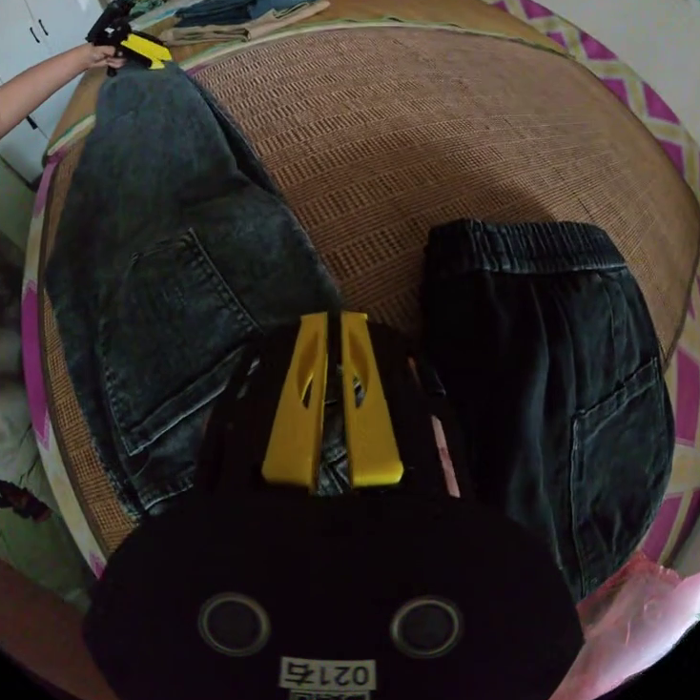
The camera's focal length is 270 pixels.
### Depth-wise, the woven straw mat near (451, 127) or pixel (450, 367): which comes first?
pixel (450, 367)

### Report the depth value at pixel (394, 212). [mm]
295

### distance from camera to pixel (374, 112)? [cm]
32.4

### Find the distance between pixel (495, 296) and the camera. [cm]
20.4

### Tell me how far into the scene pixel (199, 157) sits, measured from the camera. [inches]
10.9

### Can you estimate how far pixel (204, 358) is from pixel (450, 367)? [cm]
21.2

